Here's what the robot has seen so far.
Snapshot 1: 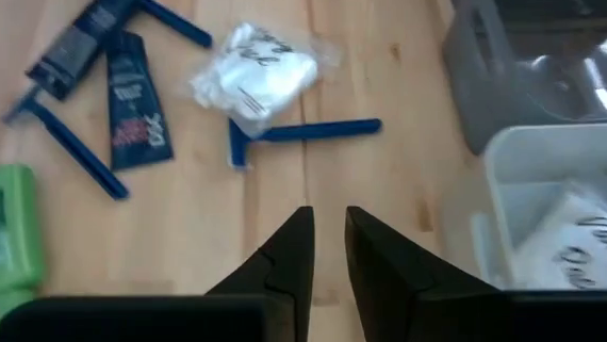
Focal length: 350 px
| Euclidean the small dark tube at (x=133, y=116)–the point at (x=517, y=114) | 255 mm |
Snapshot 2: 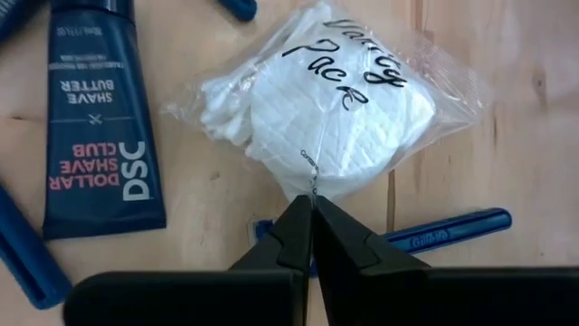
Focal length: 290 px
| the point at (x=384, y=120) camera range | 112 mm |
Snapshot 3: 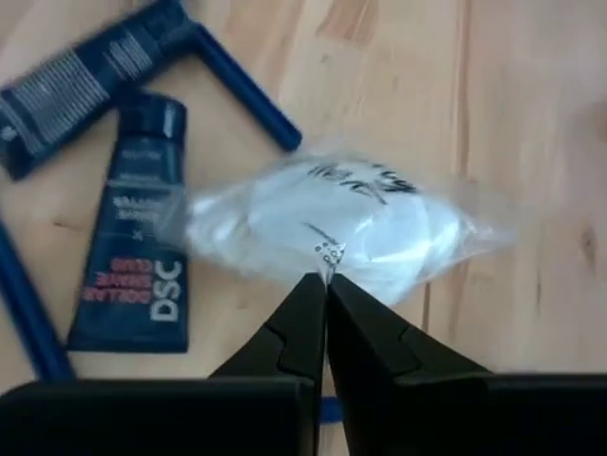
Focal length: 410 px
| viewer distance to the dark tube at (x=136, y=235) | 161 mm |
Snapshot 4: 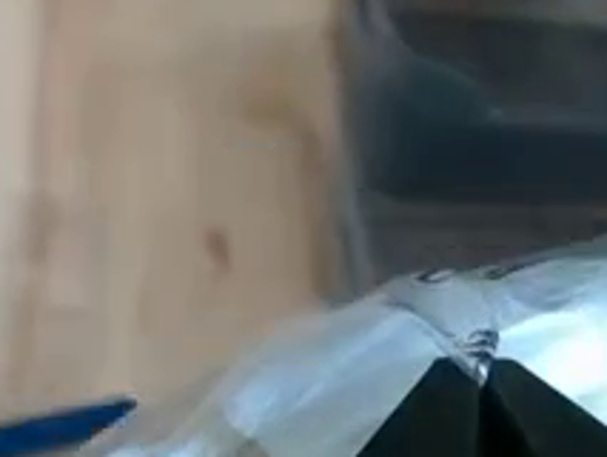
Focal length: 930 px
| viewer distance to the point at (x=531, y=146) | 371 mm |
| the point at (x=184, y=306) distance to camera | 350 mm |
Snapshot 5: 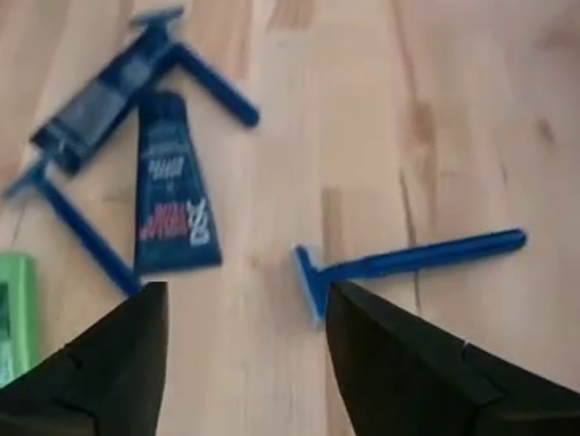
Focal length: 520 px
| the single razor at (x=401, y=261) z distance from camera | 266 mm |
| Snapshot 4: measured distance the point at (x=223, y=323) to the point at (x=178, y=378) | 28 mm |
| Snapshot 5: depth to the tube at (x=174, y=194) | 269 mm |
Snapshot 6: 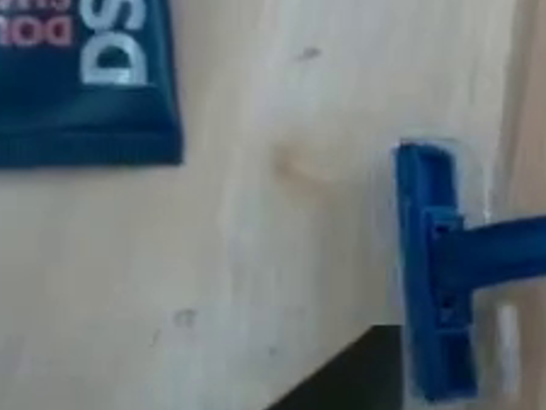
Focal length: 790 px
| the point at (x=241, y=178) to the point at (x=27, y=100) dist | 34 mm |
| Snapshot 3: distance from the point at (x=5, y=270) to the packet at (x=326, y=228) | 126 mm |
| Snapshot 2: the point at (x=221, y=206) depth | 124 mm |
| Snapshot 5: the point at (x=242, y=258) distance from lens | 266 mm |
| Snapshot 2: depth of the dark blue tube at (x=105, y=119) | 113 mm |
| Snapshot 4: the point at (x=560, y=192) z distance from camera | 400 mm |
